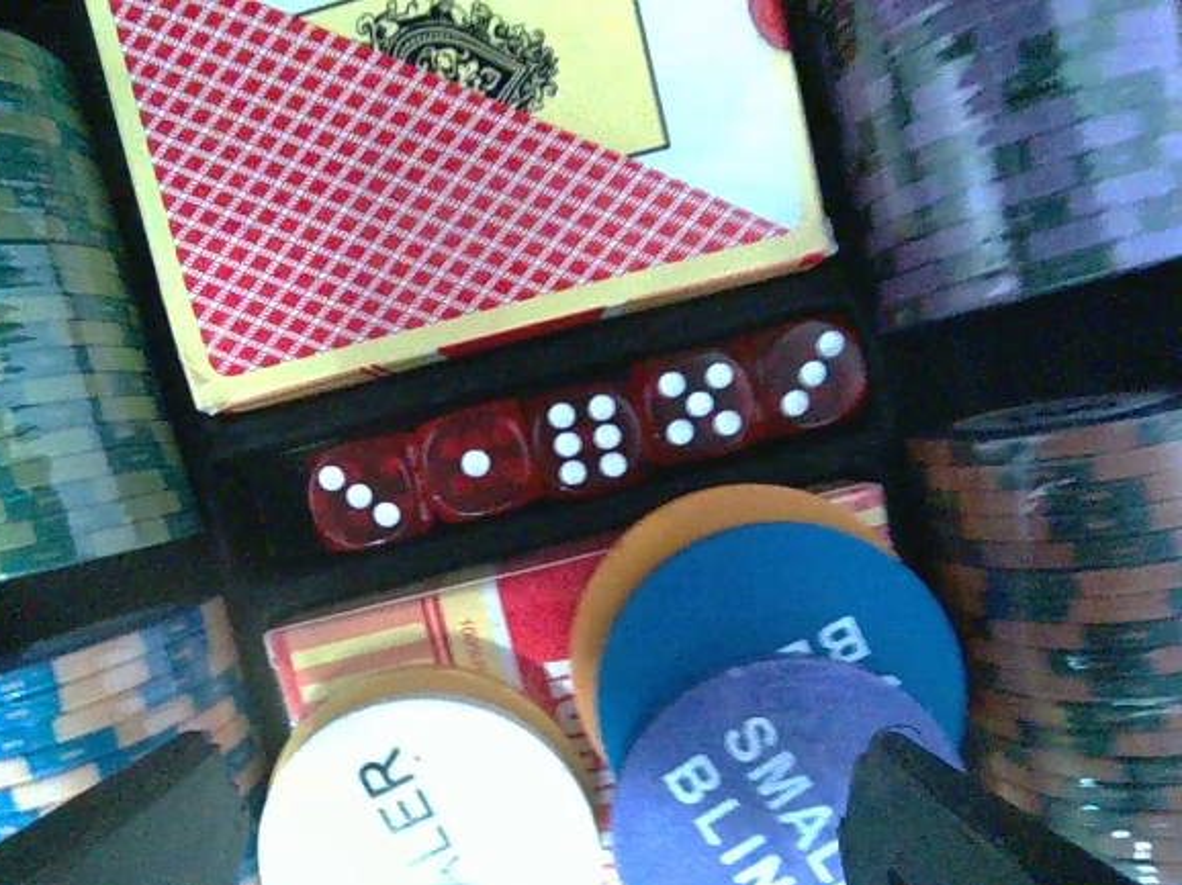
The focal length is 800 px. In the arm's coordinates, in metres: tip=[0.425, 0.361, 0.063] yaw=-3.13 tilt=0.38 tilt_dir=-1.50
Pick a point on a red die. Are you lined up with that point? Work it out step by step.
Red die: pixel (367, 499)
Where the gripper would land: (540, 727)
Error right in the picture ≈ -0.026 m
Error up in the picture ≈ 0.030 m
Picture right, in the arm's axes = (cos(yaw), sin(yaw)) = (cos(-3.13), sin(-3.13)) = (-1.000, -0.012)
Picture up, in the arm's axes = (-sin(yaw), cos(yaw)) = (0.012, -1.000)
Move = error right × picture right + error up × picture up = -0.026 × (-1.000, -0.012) + 0.030 × (0.012, -1.000) = (0.026, -0.030) m
Goal = tip + move = (0.425, 0.361) + (0.026, -0.030) = (0.451, 0.331) m
Distance to move = √(0.026² + (-0.030)²) = 0.040 m
Lined up (within 0.02 m)? 0.040 ≥ 0.02, so no
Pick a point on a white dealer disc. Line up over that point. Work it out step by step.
White dealer disc: pixel (430, 849)
Where the gripper would land: (540, 727)
Error right in the picture ≈ -0.015 m
Error up in the picture ≈ -0.018 m
Picture right, in the arm's axes = (cos(yaw), sin(yaw)) = (cos(-3.13), sin(-3.13)) = (-1.000, -0.012)
Picture up, in the arm's axes = (-sin(yaw), cos(yaw)) = (0.012, -1.000)
Move = error right × picture right + error up × picture up = -0.015 × (-1.000, -0.012) + (-0.018) × (0.012, -1.000) = (0.015, 0.018) m
Goal = tip + move = (0.425, 0.361) + (0.015, 0.018) = (0.440, 0.379) m
Distance to move = √(0.015² + 0.018²) = 0.023 m
Lined up before moving (within 0.02 m)? 0.023 ≥ 0.02, so no
